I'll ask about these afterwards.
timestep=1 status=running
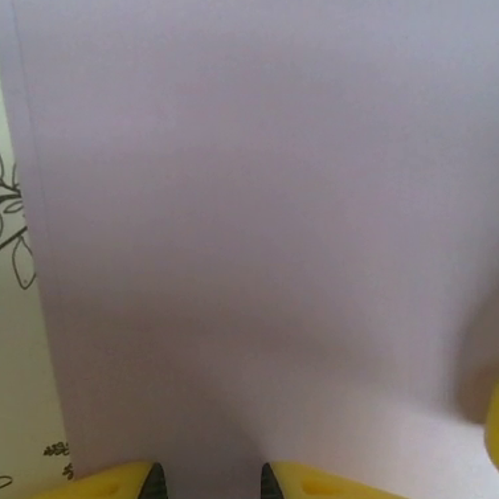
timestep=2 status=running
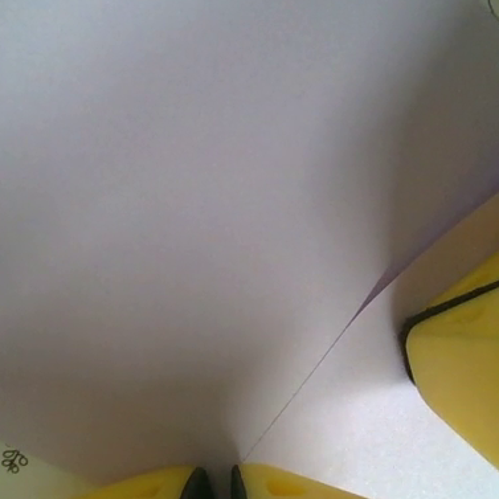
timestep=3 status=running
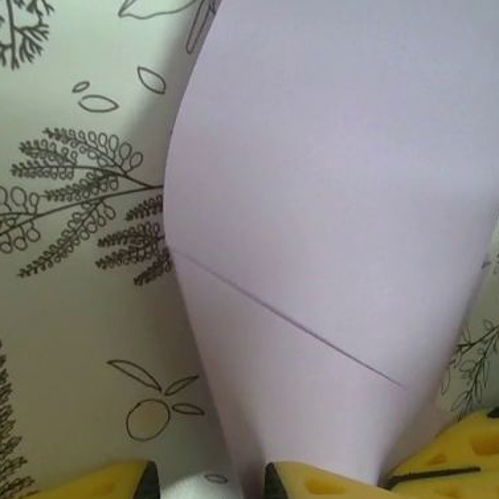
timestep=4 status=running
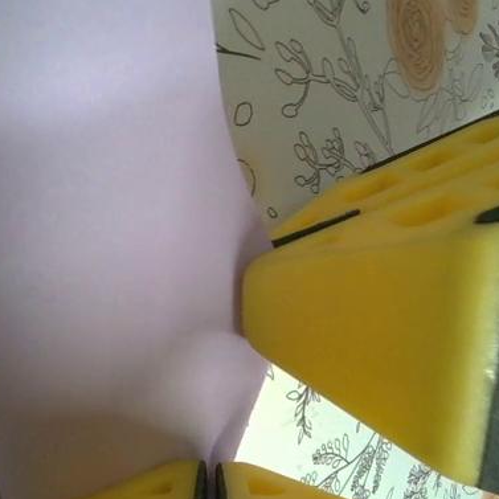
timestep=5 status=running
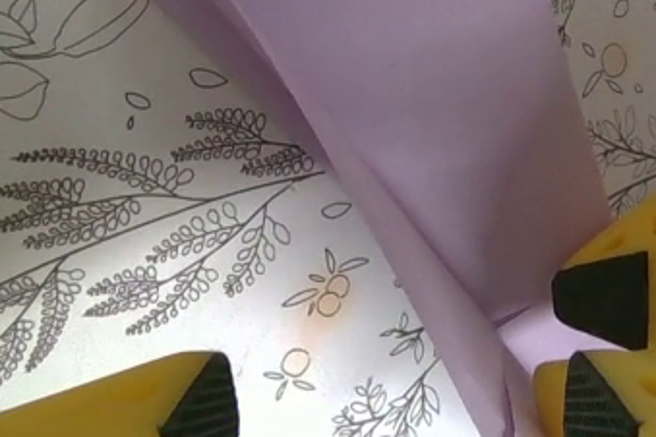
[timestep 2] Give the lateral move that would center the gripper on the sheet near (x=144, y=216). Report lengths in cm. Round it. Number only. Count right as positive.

-1

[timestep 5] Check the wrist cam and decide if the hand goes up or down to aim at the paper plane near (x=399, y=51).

up

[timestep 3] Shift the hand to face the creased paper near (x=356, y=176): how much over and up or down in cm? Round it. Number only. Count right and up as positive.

3, 5

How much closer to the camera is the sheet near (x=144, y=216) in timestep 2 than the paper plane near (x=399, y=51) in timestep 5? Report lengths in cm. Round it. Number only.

7

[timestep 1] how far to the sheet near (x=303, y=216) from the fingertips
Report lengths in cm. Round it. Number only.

5

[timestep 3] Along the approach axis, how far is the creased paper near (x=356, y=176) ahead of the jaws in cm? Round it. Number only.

4

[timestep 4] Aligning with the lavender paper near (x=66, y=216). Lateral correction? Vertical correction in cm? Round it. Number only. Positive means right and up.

-2, 5

